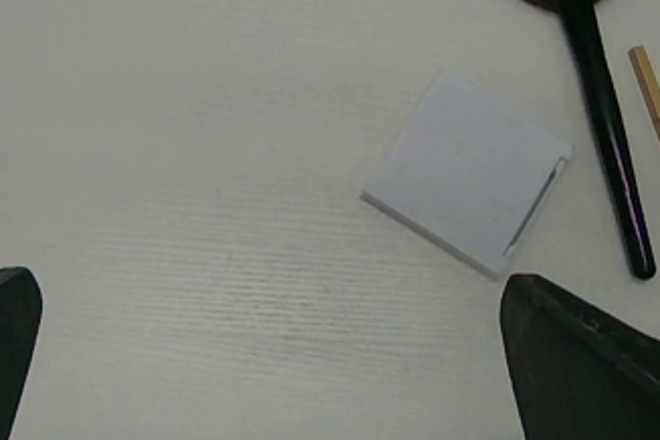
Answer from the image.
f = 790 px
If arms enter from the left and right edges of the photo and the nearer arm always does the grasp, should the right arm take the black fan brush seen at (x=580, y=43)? Yes
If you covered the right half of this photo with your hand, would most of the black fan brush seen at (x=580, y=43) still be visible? No
